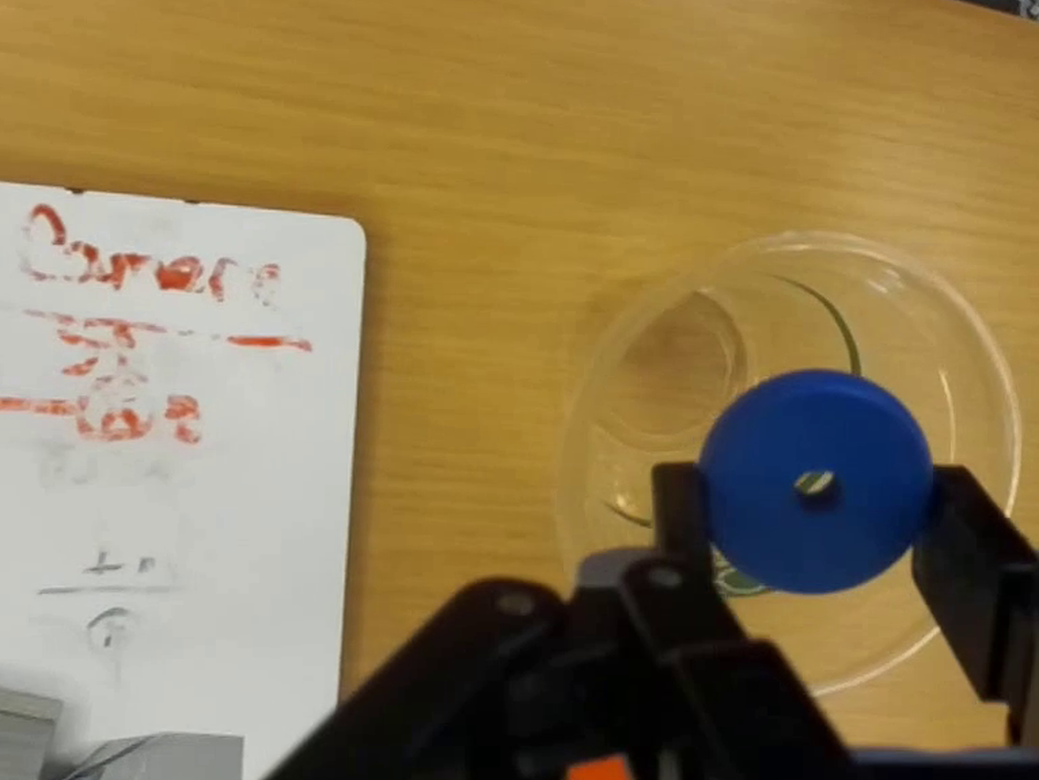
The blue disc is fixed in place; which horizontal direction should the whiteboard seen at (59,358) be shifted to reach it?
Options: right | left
right

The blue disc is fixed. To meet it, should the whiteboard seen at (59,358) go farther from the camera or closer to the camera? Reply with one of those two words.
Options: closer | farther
closer

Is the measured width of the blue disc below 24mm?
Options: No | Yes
No

